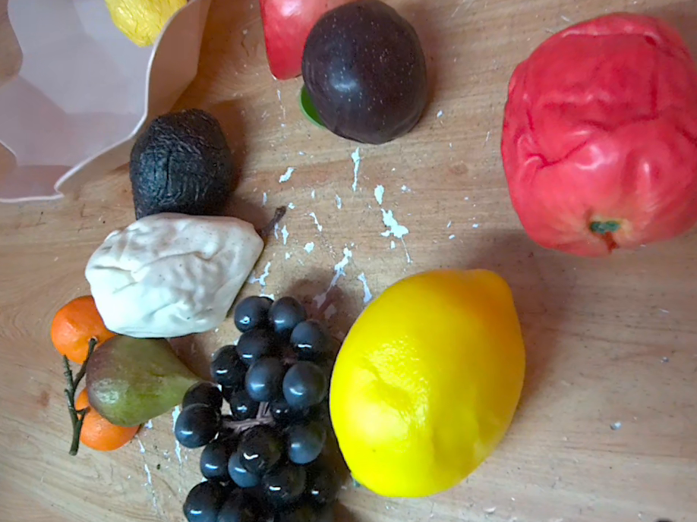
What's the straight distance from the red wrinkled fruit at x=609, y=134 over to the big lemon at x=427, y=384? About 9.2 centimetres
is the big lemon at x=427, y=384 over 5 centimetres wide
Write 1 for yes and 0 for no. 1
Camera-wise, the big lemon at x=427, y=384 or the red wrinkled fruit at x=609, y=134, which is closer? The red wrinkled fruit
